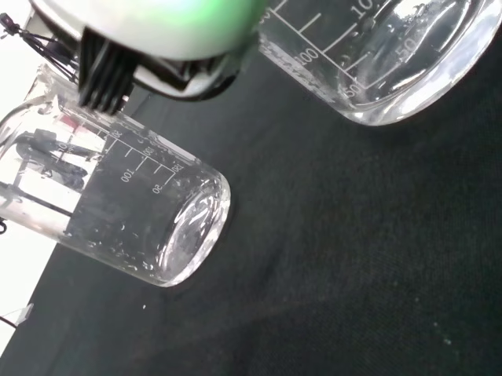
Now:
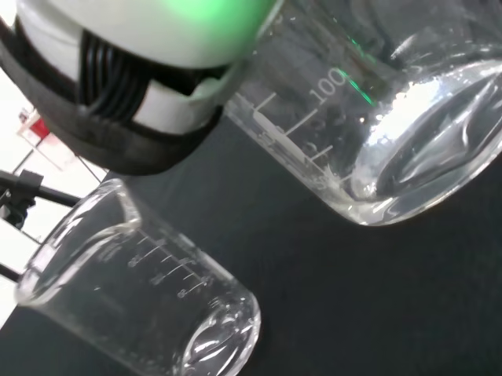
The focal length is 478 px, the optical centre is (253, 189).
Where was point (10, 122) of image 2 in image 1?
hidden
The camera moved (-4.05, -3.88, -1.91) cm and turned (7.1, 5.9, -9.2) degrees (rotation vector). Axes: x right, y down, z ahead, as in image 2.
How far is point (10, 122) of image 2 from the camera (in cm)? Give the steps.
In image 1: hidden, so can't triangulate
Estimated depth ≈ 281.0 cm
